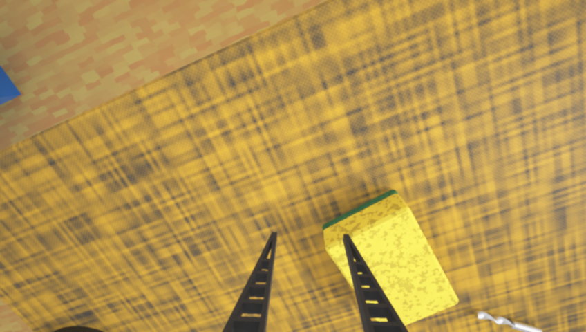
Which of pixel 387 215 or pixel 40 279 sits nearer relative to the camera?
pixel 387 215

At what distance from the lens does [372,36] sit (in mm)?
175

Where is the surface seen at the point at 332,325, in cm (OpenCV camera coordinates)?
(3.6, 14.8, 26.2)

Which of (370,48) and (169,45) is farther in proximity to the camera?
(169,45)

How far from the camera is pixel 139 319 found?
26.2 cm

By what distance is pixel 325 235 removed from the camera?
20.8cm

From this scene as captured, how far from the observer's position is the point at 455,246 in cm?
23.0

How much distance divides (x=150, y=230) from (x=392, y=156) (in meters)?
0.197

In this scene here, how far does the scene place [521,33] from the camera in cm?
17.4

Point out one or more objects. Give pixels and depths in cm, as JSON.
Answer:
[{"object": "sponge", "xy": [392, 256], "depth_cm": 19.7}]

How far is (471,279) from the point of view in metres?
0.242

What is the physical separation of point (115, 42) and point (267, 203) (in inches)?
38.83

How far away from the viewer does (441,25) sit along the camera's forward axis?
17.3 cm

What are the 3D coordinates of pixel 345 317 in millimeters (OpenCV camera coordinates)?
(48, 139, 259)

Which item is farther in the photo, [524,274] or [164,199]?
[524,274]

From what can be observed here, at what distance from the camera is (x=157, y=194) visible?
21.5cm

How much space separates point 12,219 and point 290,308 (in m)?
0.240

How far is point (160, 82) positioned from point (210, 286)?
0.172m
